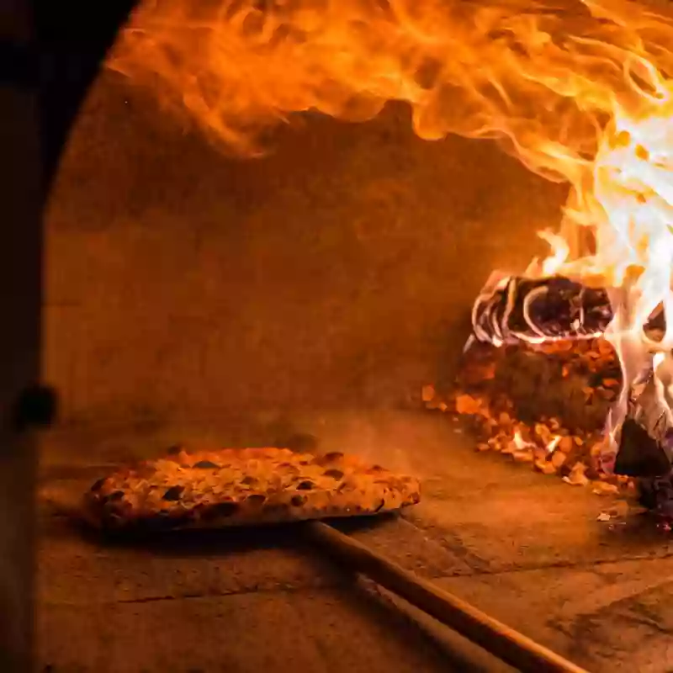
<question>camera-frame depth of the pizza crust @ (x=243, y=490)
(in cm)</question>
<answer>Its depth is about 127.9 cm.</answer>
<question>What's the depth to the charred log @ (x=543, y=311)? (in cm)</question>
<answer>About 155.3 cm.</answer>
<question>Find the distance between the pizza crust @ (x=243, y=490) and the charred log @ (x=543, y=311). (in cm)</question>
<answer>45.8 cm or so.</answer>
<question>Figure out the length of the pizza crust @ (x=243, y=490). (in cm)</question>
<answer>31.5 cm, roughly.</answer>
